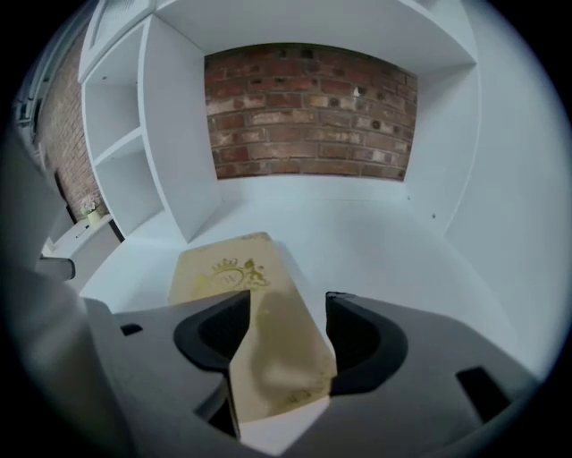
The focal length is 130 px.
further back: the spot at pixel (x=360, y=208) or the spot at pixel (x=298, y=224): the spot at pixel (x=360, y=208)
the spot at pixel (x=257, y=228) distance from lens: 12.7 inches
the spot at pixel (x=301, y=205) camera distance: 16.6 inches
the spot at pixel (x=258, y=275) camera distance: 5.1 inches
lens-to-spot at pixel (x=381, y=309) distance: 2.0 inches
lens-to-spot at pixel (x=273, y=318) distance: 4.2 inches
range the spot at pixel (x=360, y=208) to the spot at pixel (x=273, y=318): 16.2 inches
